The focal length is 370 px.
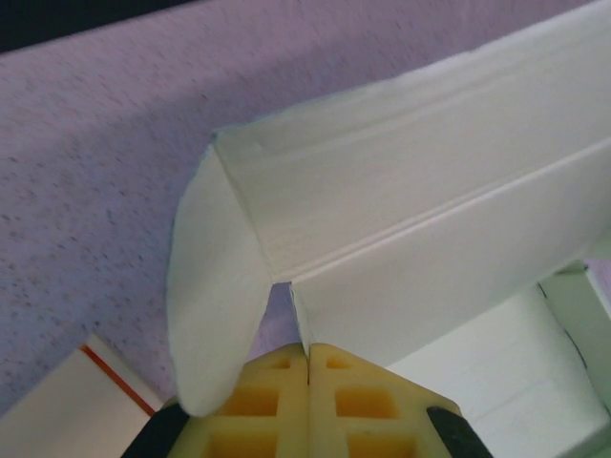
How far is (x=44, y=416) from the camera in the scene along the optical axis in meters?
0.160

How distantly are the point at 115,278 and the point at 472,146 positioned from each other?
218 millimetres

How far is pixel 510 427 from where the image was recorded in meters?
0.207

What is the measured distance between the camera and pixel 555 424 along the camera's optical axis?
0.210 meters

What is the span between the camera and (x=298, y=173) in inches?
3.01

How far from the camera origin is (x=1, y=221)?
238 millimetres

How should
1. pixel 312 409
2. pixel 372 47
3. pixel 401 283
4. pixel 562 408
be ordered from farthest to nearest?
1. pixel 372 47
2. pixel 562 408
3. pixel 401 283
4. pixel 312 409

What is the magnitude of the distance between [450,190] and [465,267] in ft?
0.187

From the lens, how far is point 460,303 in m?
0.182

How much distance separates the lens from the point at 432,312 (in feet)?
0.559

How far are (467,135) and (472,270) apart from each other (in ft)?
0.266

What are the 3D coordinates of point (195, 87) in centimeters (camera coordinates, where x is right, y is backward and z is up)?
(-9.2, -30.9, 11.8)

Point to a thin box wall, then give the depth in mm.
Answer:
[420, 219], 108 mm

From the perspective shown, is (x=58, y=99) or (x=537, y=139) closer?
(x=537, y=139)

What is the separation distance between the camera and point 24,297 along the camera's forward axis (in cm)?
22.0

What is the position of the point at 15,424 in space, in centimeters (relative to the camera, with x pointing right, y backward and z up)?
(-12.4, -15.8, -8.4)

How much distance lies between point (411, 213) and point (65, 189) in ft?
0.811

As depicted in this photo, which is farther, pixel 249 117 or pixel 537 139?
pixel 249 117
